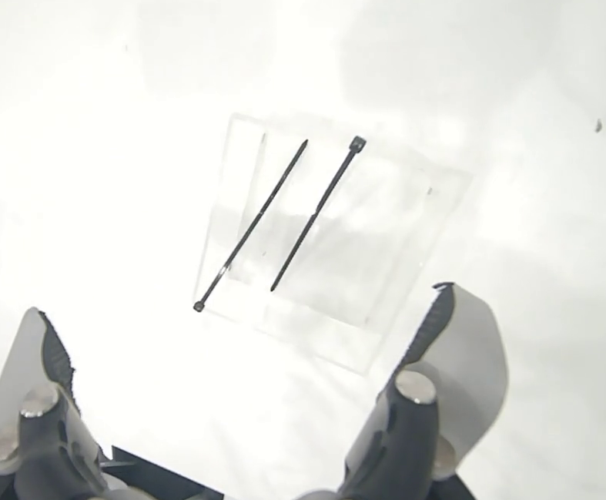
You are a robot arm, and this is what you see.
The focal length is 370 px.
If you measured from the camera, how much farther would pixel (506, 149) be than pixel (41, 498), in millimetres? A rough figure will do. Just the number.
122

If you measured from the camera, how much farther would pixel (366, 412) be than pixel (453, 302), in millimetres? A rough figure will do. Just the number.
112

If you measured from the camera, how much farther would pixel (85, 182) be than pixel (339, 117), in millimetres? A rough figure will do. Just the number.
31

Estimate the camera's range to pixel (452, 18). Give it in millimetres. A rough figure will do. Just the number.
164

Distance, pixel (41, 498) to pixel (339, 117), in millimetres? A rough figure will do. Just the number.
178

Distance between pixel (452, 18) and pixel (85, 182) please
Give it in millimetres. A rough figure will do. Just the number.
207

